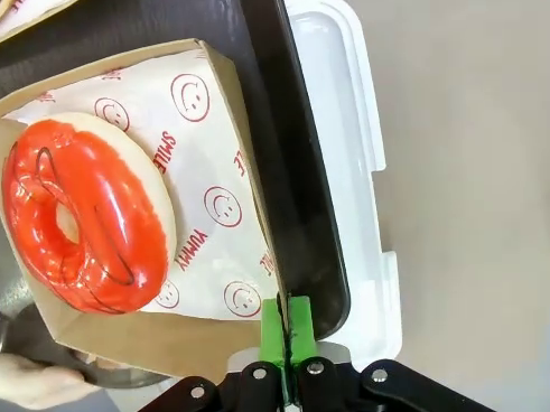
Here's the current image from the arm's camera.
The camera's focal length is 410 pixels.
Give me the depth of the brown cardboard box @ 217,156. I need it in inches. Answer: Roughly 5.8 inches.
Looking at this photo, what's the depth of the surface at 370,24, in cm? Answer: Roughly 35.5 centimeters.
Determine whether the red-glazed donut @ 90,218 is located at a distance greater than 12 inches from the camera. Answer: No.
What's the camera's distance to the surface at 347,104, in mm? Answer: Roughly 380 millimeters.
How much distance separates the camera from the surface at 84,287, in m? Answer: Roughly 0.150 meters.
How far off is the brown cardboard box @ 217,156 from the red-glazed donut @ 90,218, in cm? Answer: Roughly 5.2 centimeters.
